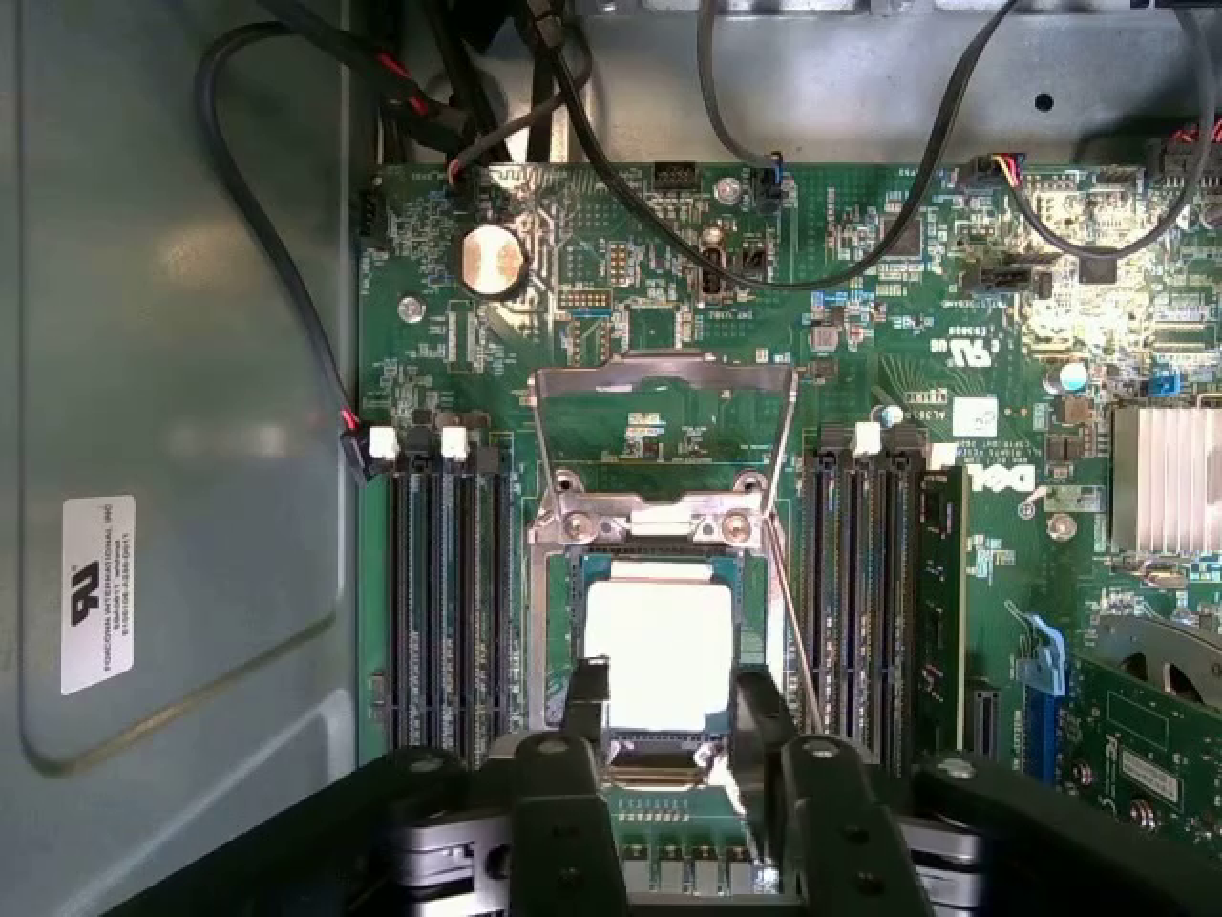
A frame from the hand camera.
<question>In the real world, how long is the paper sticker @ (100, 524)? No need to be exact. Tell me briefly.</question>
<answer>I make the paper sticker @ (100, 524) about 0.03 meters.</answer>
<question>Which is nearest the camera out of the motherboard @ (927, 478) and the paper sticker @ (100, 524)? Tell me briefly.</question>
<answer>The paper sticker, it seems.</answer>
<question>Measure how far the paper sticker @ (100, 524) and the motherboard @ (927, 478) are from each other. No need to be exact. Tell me briefly.</question>
<answer>Roughly 0.20 meters.</answer>
